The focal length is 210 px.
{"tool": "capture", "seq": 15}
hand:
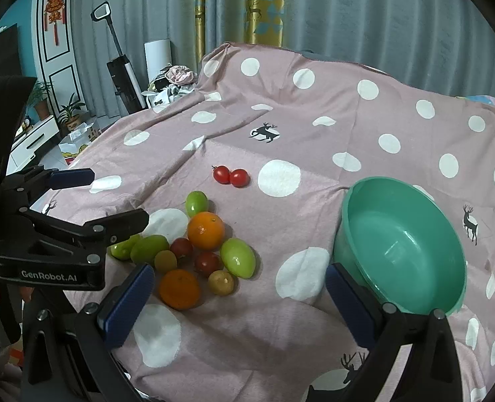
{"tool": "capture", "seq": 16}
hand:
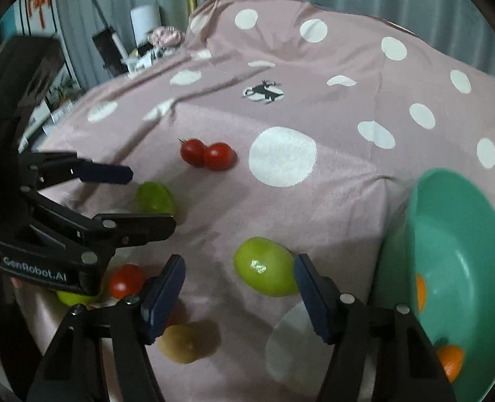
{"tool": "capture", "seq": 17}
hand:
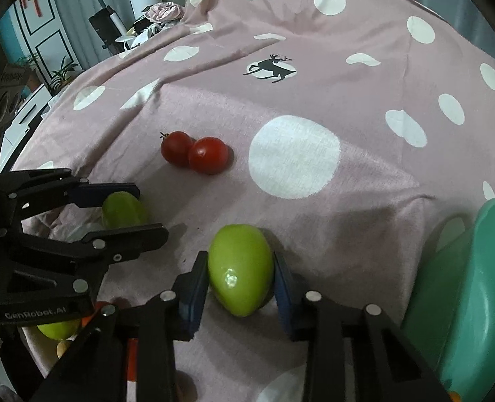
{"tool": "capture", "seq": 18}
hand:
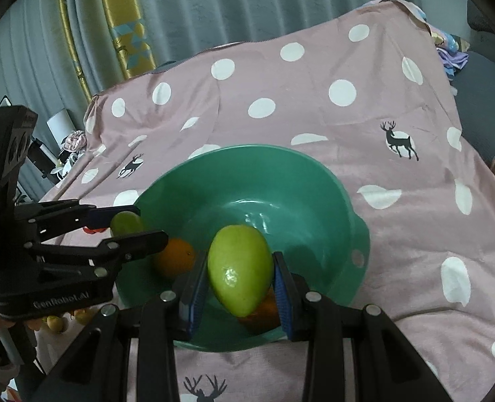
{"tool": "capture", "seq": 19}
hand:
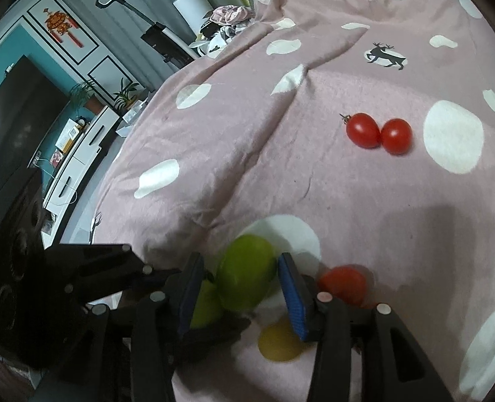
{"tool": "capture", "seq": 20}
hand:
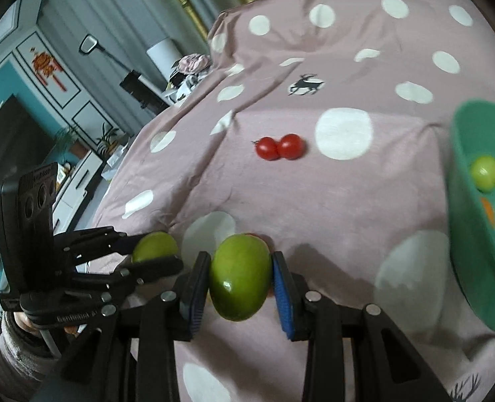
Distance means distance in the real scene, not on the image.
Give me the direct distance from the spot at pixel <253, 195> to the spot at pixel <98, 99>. 244.9 centimeters
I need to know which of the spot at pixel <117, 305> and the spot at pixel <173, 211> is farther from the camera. The spot at pixel <173, 211>
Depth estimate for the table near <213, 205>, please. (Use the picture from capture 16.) 18.8 centimeters
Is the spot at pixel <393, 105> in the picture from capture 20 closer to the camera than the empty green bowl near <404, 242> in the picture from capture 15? Yes
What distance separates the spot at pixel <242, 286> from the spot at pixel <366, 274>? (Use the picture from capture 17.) 7.4 centimeters
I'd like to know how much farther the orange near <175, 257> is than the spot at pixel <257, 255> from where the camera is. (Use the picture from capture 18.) 8.4 centimeters
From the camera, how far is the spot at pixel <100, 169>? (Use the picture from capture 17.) 15.9 centimeters
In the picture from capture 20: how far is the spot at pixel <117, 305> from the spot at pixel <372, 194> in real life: 21.8 centimeters
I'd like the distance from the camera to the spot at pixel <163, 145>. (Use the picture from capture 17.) 15.6 centimeters
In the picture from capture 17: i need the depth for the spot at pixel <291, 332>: 6.5 centimeters
